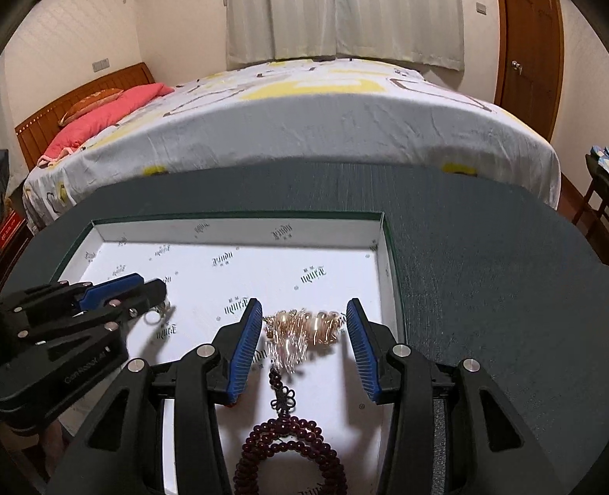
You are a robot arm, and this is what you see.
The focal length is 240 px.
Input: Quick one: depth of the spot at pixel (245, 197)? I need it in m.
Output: 0.291 m
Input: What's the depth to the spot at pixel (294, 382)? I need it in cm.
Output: 12.5 cm
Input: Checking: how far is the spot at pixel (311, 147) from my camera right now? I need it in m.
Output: 0.353 m
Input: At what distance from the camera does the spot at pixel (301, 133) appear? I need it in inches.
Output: 13.6 in
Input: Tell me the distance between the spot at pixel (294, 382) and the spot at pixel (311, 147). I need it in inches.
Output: 12.9 in
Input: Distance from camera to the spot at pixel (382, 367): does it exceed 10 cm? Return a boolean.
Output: false
